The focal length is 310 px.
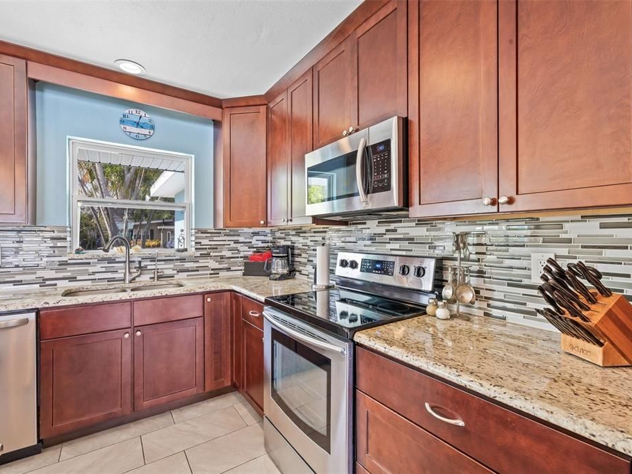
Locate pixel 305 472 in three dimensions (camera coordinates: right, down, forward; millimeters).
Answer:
(-48, 1100, 1447)

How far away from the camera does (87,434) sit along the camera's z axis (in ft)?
6.42

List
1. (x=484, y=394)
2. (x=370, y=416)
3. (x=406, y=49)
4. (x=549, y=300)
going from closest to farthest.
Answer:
(x=484, y=394) < (x=549, y=300) < (x=370, y=416) < (x=406, y=49)

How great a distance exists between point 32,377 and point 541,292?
251 centimetres

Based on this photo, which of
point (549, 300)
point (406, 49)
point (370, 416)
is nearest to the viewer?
point (549, 300)

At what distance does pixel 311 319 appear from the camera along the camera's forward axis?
143 centimetres

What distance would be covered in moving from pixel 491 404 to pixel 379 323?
1.81ft

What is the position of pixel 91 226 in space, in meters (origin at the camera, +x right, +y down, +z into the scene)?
(-1.70, -0.08, 2.36)

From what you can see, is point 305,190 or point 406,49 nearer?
point 406,49

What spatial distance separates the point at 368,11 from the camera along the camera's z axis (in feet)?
5.07

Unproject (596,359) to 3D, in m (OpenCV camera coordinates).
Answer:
(0.80, 0.35, 0.88)

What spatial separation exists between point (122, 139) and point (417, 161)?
2.31 metres

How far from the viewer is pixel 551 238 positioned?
1.20 m

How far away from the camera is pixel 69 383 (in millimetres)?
1862

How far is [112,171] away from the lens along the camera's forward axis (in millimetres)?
2451

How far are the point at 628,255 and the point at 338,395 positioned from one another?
1136 millimetres

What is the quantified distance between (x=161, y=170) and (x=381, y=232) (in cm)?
193

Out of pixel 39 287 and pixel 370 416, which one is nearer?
pixel 370 416

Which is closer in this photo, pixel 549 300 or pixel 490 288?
pixel 549 300

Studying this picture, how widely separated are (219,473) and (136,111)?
2.60m

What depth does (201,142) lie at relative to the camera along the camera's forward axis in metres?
2.80

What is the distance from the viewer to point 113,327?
197 centimetres

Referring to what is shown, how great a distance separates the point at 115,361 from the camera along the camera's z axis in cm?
198
